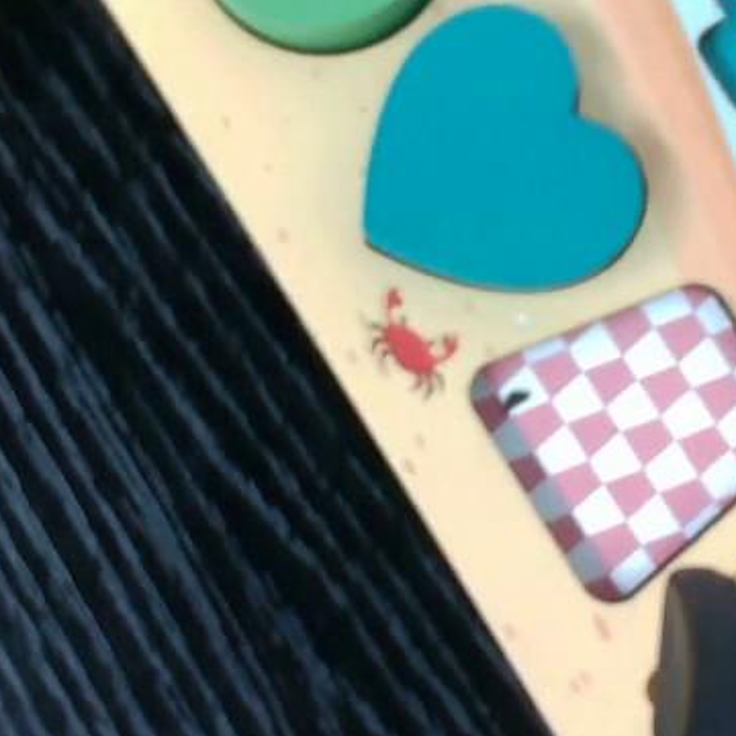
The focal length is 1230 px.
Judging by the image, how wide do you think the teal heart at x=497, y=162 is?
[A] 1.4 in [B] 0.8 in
[A] 1.4 in
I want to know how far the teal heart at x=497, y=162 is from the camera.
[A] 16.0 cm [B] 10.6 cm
[A] 16.0 cm
